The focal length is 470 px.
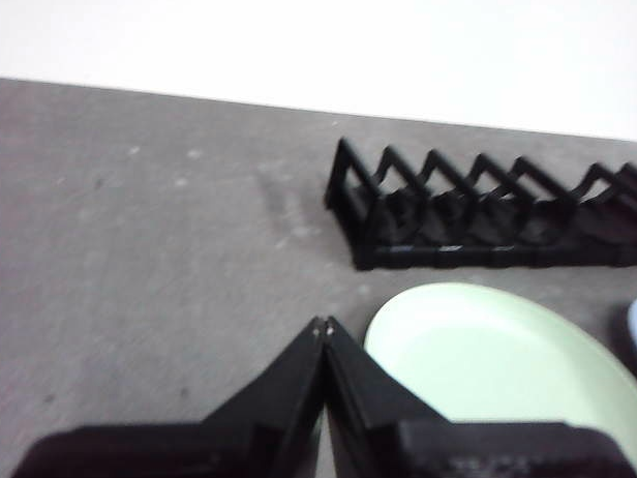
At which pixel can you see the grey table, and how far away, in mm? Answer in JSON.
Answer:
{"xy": [141, 258], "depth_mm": 376}

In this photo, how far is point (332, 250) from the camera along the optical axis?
440 mm

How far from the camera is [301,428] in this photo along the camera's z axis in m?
0.09

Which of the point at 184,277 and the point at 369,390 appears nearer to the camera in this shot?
the point at 369,390

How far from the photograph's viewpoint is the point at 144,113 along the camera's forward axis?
612mm

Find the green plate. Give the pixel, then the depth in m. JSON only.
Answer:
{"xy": [491, 372], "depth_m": 0.345}

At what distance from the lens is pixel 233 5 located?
2.134 ft

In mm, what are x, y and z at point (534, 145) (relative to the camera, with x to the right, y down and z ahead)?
(388, -169, 844)

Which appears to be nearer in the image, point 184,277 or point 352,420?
point 352,420

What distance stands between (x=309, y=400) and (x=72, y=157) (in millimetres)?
475

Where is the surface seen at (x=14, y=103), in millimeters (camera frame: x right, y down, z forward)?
(-358, -160, 559)

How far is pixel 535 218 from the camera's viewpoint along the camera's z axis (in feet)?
1.69

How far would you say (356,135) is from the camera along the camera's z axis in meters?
0.71

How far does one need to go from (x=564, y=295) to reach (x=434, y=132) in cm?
40.6

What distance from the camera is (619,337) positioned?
1.377 feet

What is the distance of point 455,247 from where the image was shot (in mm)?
450

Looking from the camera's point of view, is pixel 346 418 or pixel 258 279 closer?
pixel 346 418

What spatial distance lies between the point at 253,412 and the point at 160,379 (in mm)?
230

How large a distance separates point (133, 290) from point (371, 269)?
0.20 meters
